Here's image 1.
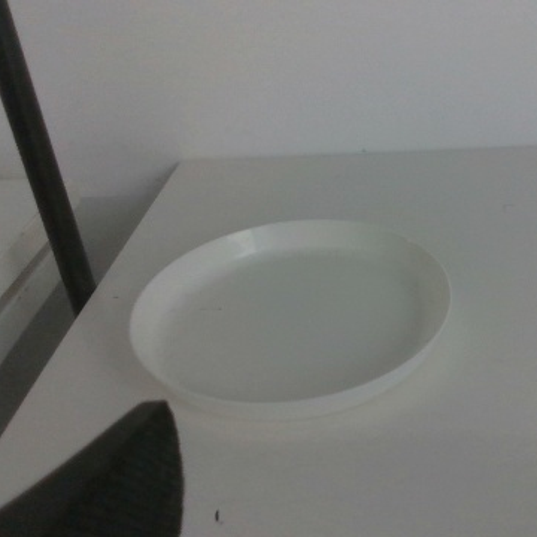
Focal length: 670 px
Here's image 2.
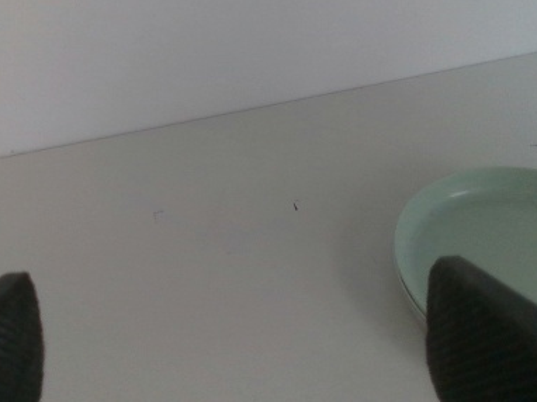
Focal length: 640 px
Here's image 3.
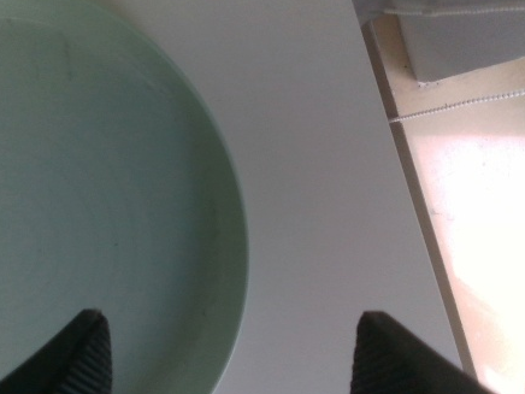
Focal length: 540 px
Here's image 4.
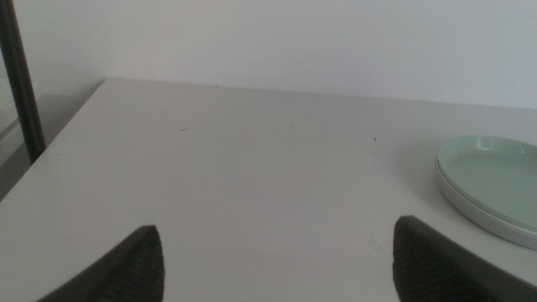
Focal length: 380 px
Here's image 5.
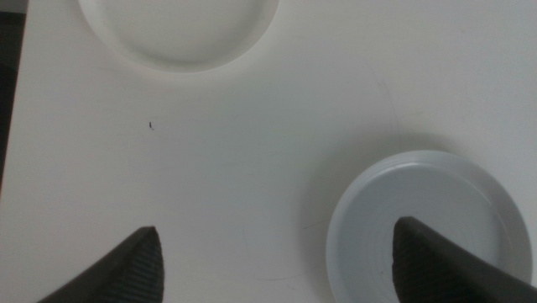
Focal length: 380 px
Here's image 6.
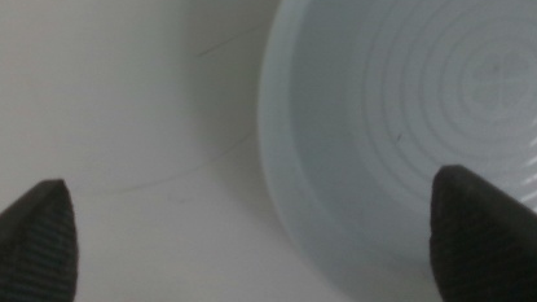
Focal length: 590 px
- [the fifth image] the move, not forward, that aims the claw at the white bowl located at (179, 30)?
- Depth aside, aligning with the white bowl located at (179, 30) needs a move of 8.8 cm to the left and 5.0 cm up.
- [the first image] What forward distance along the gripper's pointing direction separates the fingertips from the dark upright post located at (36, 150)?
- The forward distance from the fingertips along the gripper's pointing direction to the dark upright post located at (36, 150) is 34.6 cm.
